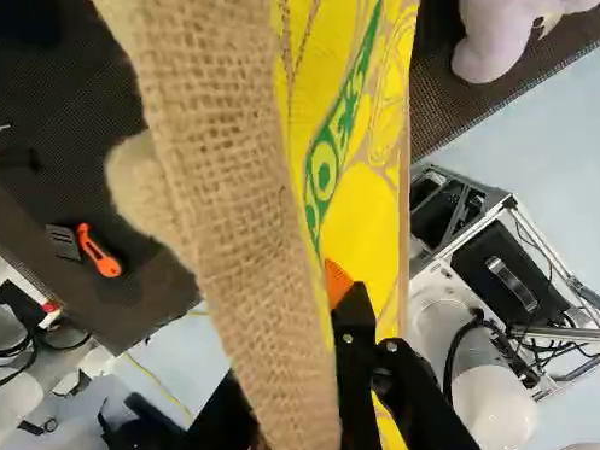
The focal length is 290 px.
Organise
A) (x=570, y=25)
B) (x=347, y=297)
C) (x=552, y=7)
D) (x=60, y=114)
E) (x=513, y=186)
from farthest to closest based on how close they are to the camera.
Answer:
(x=513, y=186), (x=60, y=114), (x=570, y=25), (x=552, y=7), (x=347, y=297)

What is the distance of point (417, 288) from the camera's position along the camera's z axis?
23.87 inches

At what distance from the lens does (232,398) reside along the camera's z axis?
10.5cm

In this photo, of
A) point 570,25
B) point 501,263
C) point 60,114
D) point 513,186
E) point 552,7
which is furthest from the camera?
point 513,186

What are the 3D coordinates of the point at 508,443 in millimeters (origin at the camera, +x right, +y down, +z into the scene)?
(289, 304, 367)

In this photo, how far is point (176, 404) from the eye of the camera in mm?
1521

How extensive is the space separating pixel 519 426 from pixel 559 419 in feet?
4.99

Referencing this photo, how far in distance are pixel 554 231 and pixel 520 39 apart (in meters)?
1.10

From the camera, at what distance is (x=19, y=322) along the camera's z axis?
2.760 feet

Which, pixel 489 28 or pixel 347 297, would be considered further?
pixel 489 28

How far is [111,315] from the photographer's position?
584 millimetres

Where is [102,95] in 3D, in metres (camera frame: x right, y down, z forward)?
(-0.284, -0.186, 0.437)

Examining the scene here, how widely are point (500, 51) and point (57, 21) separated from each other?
1.888 ft

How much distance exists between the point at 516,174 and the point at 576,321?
22.81 inches

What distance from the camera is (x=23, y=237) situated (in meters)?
0.53

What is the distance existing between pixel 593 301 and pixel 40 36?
3.571ft

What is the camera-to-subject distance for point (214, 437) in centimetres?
9.4

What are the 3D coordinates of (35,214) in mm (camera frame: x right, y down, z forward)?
(-439, -18, 513)

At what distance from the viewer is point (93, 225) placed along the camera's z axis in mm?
509

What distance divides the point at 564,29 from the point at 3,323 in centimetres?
134.1

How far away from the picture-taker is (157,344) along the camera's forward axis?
1.39m

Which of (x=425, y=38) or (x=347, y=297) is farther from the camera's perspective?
(x=425, y=38)

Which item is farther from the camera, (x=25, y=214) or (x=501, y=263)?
(x=501, y=263)
